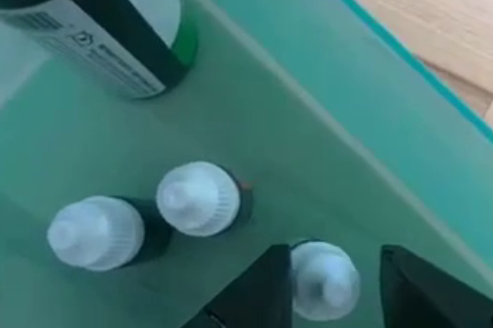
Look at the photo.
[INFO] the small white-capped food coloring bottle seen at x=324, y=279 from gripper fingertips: 0.6 in
